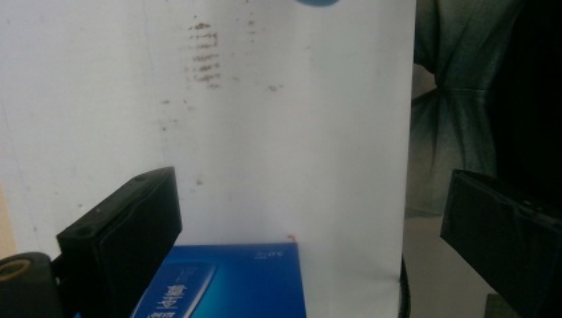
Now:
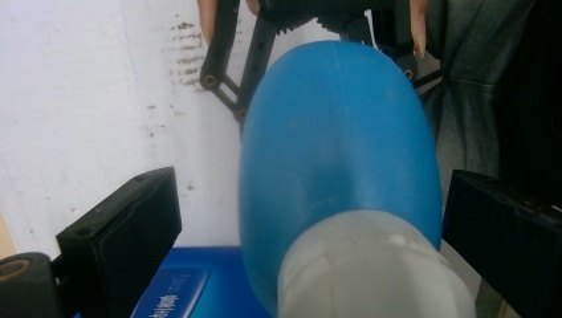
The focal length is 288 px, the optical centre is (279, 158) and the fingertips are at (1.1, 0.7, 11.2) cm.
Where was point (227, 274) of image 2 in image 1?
[235, 268]
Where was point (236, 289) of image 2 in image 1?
[246, 280]
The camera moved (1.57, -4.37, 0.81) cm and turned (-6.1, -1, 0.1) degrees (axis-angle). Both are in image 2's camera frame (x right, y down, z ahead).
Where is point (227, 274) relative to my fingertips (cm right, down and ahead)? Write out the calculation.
In image 1: (235, 268)
Lens distortion: small
Without the rotation = (235, 268) rotated by (6.1, 1, -0.1) degrees = (242, 234)
Shift in y = 234 - 274 = -40 px
Pixels from centre = 234 - 158 = 76 px
Depth = (focal length · move down - pixels from centre · move ahead) / shift = (288 · (-4.37) - 76 · 0.81) / (-40) = (-1258.56 - 61.56) / (-40) = -1320.12 / (-40) = 33.0 cm
Right of the camera = (x - centre x) · depth / focal length = (227 - 279) · 33.0 / 288 = -6.0 cm
Down from the camera = (y - centre y) · depth / focal length = (274 - 158) · 33.0 / 288 = 13.3 cm
Offset = (right, down, depth) - fingertips = (-6.0, 13.3, 33.0) - (1.1, 0.7, 11.2) = (-7.1, 12.6, 21.8) cm
Between the fingers? no
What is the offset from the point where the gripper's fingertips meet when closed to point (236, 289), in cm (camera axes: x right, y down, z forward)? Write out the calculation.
In image 1: (246, 280)
Lens distortion: small
Without the rotation = (246, 280) rotated by (6.1, 1, -0.1) degrees = (252, 245)
Shift in y = 245 - 289 = -44 px
Pixels from centre = 245 - 158 = 87 px
Depth = (focal length · move down - pixels from centre · move ahead) / shift = (288 · (-4.37) - 87 · 0.81) / (-44) = (-1258.56 - 70.47) / (-44) = -1329.03 / (-44) = 30.2 cm
Right of the camera = (x - centre x) · depth / focal length = (236 - 279) · 30.2 / 288 = -4.5 cm
Down from the camera = (y - centre y) · depth / focal length = (289 - 158) · 30.2 / 288 = 13.7 cm
Offset = (right, down, depth) - fingertips = (-4.5, 13.7, 30.2) - (1.1, 0.7, 11.2) = (-5.6, 13.0, 19.0) cm
Between the fingers? no
